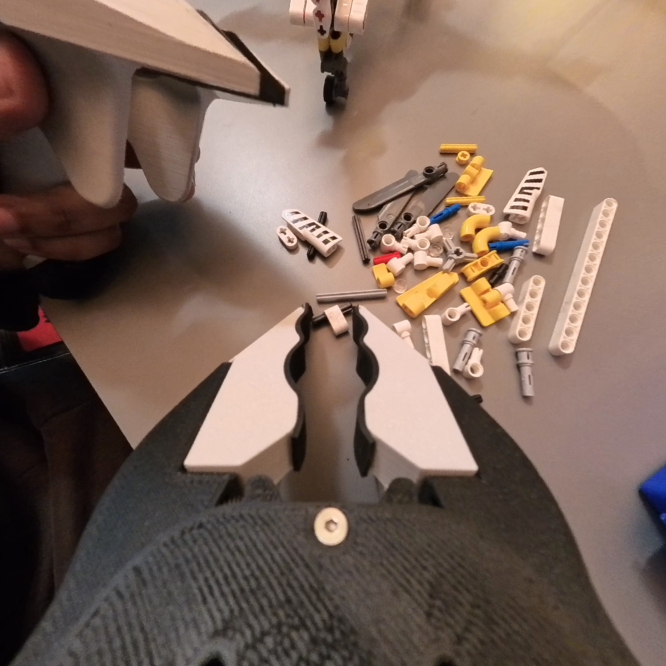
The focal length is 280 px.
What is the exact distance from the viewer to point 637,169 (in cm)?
17.8

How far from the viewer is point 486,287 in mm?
150

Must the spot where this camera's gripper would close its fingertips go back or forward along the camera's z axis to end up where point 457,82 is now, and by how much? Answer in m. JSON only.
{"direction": "forward", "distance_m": 0.048}

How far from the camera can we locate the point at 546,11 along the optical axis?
21.9 centimetres

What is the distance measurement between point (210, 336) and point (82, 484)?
13.9cm

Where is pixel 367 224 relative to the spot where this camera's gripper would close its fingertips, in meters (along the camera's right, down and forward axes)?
(0.021, -0.052, 0.018)

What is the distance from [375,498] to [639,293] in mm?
183

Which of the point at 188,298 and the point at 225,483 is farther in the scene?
the point at 188,298

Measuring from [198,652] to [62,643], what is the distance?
0.022 metres

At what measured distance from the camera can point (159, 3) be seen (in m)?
0.070

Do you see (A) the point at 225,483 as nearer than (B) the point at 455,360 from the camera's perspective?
Yes

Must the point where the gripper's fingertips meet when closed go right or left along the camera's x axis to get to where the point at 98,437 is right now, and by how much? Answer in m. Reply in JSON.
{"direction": "left", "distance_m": 0.165}

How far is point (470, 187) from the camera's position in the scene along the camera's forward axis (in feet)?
0.570

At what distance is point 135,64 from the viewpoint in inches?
3.13

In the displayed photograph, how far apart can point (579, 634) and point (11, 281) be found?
240 mm

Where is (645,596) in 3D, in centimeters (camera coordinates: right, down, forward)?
(13.3, 11.2, 11.9)

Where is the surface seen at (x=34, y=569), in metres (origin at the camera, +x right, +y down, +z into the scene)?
(-0.157, 0.124, 0.147)

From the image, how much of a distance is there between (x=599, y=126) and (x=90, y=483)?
0.416 m

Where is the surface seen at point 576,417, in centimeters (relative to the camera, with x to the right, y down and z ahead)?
(12.1, 4.2, 13.9)

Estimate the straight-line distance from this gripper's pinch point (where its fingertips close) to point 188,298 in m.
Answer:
0.083

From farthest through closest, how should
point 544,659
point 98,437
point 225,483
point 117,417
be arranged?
point 98,437 → point 117,417 → point 225,483 → point 544,659

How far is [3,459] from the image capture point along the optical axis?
16.2 centimetres

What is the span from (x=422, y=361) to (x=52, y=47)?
141 millimetres

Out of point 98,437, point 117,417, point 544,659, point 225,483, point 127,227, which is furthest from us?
point 98,437

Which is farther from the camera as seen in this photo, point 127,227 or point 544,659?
point 127,227

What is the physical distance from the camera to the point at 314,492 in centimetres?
13.2

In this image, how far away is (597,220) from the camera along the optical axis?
0.525 feet
